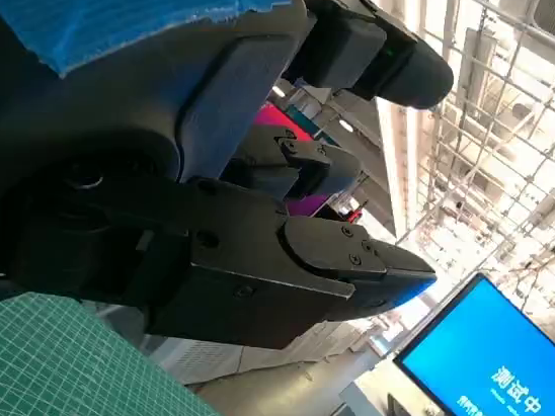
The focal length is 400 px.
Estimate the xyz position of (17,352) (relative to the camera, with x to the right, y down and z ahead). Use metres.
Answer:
(-0.193, 0.108, 0.296)

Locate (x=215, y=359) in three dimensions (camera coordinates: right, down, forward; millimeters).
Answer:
(-273, 667, 1740)

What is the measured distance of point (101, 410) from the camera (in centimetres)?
31.8

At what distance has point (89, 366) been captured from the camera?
0.346 m

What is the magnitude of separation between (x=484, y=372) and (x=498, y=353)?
0.063 meters

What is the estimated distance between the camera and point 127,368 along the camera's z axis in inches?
15.19

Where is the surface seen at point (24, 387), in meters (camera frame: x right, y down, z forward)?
(-0.176, 0.125, 0.278)

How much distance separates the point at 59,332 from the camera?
1.150 ft

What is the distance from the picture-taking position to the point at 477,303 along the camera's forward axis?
1039 millimetres

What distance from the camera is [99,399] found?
1.066ft

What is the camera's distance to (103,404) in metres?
0.325

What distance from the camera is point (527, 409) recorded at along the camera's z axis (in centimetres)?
99.2

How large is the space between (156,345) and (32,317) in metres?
1.131

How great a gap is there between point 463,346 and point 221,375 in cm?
126.2

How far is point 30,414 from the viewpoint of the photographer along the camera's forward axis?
0.871 feet
